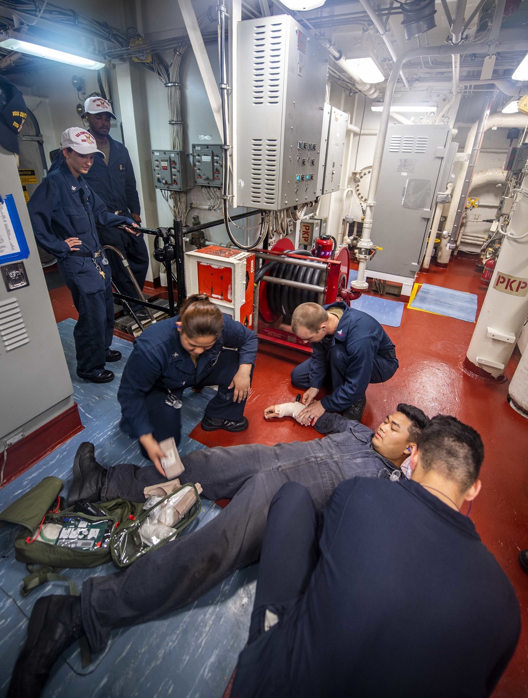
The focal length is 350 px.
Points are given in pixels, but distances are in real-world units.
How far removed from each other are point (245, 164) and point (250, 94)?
50 cm

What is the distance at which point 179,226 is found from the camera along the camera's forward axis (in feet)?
9.07

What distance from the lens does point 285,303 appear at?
3684 millimetres

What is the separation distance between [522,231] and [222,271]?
2.57 metres

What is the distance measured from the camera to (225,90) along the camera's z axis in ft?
8.96

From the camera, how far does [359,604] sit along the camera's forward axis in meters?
0.92

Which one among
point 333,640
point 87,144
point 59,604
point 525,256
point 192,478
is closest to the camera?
point 333,640

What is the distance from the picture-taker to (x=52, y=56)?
327cm

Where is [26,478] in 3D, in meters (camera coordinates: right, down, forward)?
(-1.47, 0.80, 2.18)

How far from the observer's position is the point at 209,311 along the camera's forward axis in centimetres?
189

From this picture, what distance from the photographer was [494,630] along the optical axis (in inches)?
34.7

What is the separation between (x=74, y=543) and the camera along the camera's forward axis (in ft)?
5.65

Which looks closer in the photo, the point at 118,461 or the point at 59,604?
the point at 59,604

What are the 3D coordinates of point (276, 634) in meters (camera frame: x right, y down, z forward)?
(0.04, 0.85, 1.05)

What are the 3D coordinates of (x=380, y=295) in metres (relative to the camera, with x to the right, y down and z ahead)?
(1.88, -0.87, 5.71)

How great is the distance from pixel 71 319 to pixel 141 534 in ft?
10.3

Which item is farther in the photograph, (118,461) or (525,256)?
(525,256)

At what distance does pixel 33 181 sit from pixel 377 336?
5699 millimetres

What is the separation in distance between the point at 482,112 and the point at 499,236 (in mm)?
2189

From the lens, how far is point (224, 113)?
2824 millimetres

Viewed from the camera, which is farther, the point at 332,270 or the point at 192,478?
the point at 332,270

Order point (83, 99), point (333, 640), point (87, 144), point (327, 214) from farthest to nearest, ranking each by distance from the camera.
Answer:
point (327, 214) → point (83, 99) → point (87, 144) → point (333, 640)

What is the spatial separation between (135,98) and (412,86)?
4503 mm
